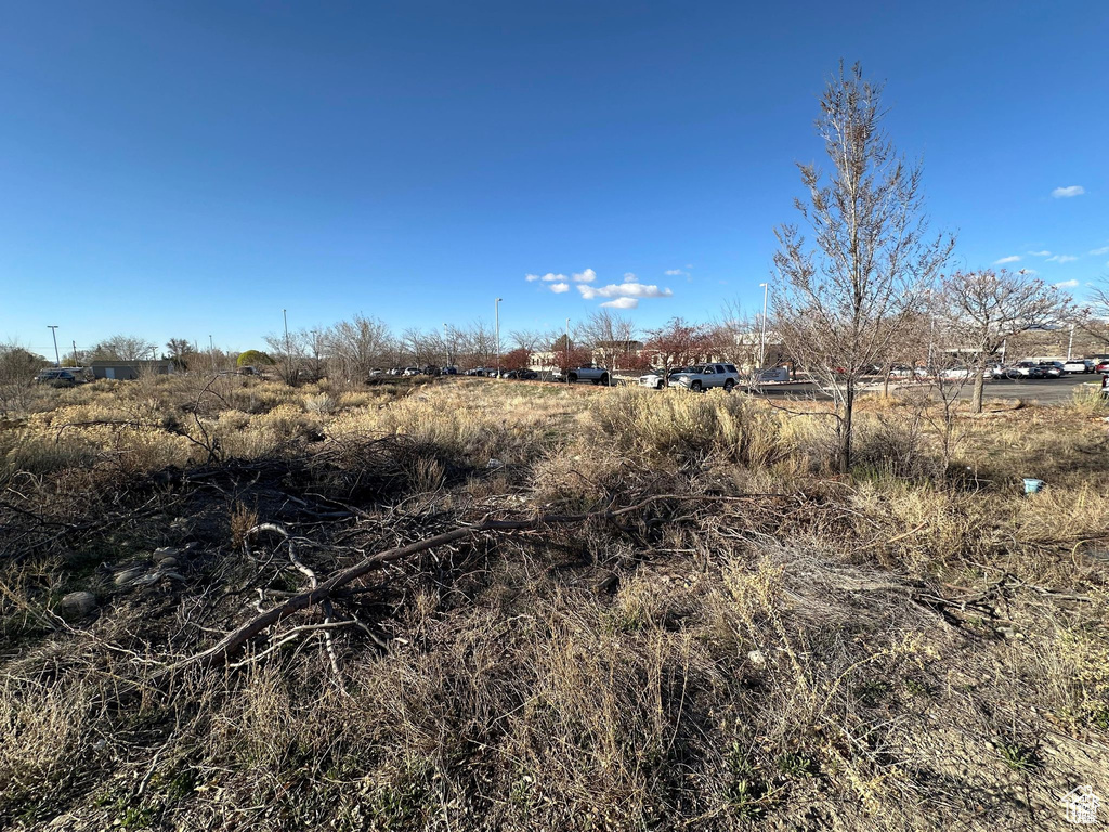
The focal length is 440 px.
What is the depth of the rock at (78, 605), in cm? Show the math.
Edge pixels: (59, 604), (97, 604)
Physical size ≈ 24.5 cm
Size in the image = 97 - 59 = 38 px
Depth = focal length × physical size / size in the image = 440 × 24.5 / 38 = 283.7 cm
